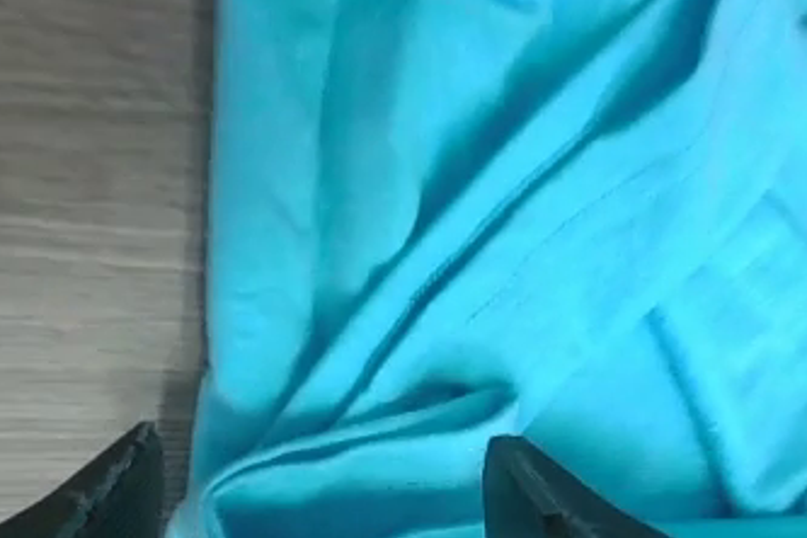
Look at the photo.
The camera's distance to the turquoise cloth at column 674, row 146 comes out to 20.7 cm.
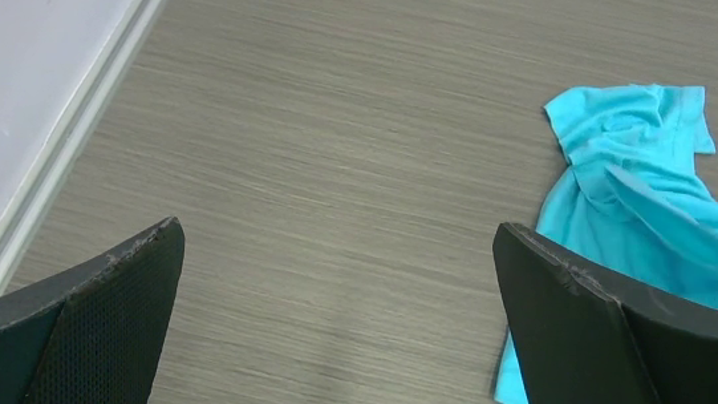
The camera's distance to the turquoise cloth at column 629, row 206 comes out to 45.3 cm.
